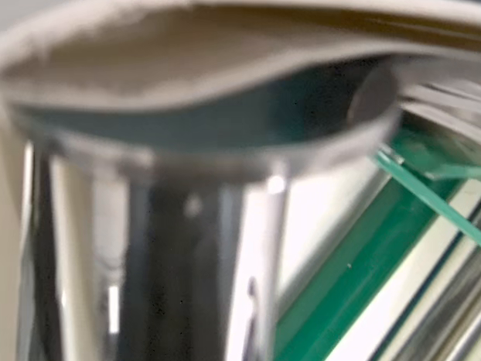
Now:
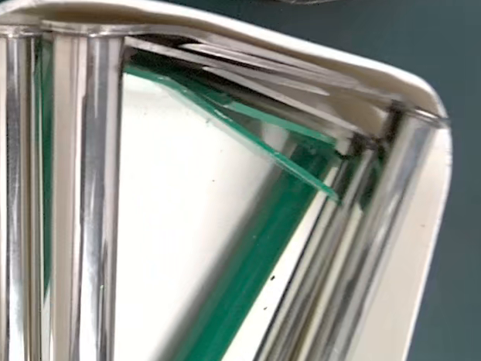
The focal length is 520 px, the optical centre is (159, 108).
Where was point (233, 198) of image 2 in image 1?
[331, 205]
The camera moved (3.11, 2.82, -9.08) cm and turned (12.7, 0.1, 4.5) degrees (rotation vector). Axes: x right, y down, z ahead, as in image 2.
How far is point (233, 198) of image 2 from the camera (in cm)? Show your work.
Same point in image 1: (331, 205)
Lens distortion: small, but non-square pixels can throw off triangulation
Estimated depth ≈ 28.2 cm
